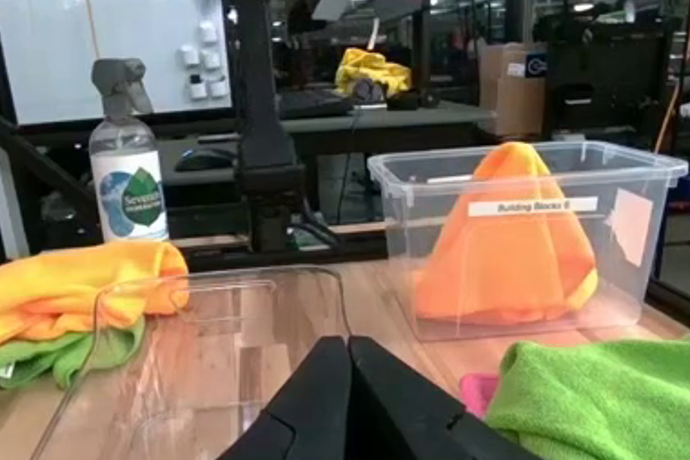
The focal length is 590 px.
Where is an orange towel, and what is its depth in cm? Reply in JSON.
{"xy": [509, 271], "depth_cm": 51.2}
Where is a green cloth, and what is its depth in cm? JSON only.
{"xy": [630, 411], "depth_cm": 35.0}
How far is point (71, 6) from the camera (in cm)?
331.9
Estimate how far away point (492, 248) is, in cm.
50.4
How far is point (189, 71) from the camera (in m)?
3.446
